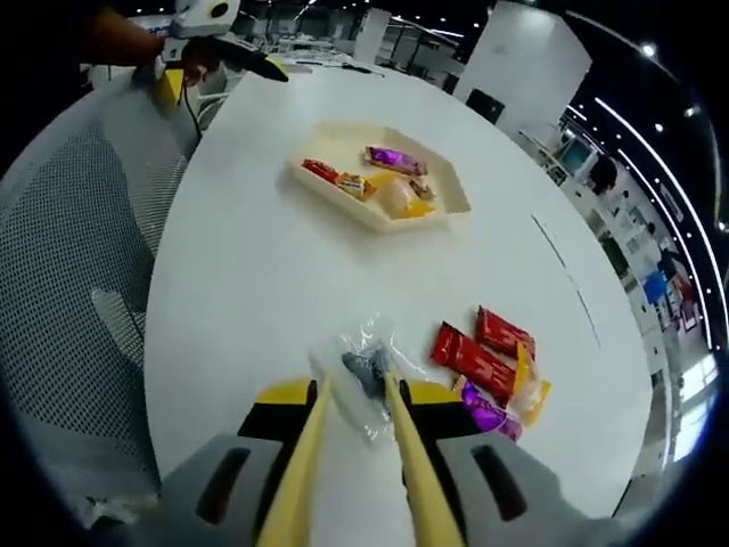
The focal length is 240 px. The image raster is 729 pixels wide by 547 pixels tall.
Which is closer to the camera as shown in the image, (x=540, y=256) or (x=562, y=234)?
(x=540, y=256)

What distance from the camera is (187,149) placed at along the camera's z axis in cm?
24.6

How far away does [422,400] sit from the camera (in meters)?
0.080

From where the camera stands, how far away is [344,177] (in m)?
0.236

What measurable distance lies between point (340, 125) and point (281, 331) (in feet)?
0.898

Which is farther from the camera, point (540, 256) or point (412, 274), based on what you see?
point (540, 256)

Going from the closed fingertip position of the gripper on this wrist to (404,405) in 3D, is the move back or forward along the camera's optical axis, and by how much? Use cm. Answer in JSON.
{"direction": "back", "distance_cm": 4.9}

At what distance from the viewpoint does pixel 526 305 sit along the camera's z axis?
0.231m

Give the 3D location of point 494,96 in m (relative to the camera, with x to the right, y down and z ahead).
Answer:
(1.582, -2.123, 1.894)

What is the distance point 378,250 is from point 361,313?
0.065 meters

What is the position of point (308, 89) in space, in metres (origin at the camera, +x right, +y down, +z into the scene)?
(-0.131, -0.466, 0.455)

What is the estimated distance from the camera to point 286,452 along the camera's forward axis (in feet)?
0.174

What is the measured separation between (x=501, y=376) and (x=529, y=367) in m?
0.032

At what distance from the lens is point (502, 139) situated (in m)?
0.778

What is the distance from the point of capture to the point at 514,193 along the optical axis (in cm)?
41.4

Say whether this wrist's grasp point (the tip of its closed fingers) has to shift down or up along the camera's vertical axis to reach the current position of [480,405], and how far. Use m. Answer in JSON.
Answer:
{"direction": "down", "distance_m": 0.038}

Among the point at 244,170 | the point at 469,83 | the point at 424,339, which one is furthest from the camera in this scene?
the point at 469,83

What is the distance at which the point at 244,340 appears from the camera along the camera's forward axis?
0.139 metres

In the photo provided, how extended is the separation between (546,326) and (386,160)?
0.289m

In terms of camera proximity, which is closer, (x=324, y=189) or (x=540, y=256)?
(x=324, y=189)

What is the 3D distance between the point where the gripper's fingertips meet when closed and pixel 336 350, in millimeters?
38

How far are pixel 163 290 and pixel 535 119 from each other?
3387 mm

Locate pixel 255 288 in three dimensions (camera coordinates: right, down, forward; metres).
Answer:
(-0.075, 0.009, 0.161)

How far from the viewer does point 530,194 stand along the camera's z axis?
0.460 m

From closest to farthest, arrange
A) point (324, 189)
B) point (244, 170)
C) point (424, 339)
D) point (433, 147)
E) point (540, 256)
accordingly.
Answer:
point (424, 339)
point (324, 189)
point (244, 170)
point (540, 256)
point (433, 147)

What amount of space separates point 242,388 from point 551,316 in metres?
0.343

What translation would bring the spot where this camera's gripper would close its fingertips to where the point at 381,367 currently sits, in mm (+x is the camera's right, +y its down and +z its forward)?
(2, 5, 24)
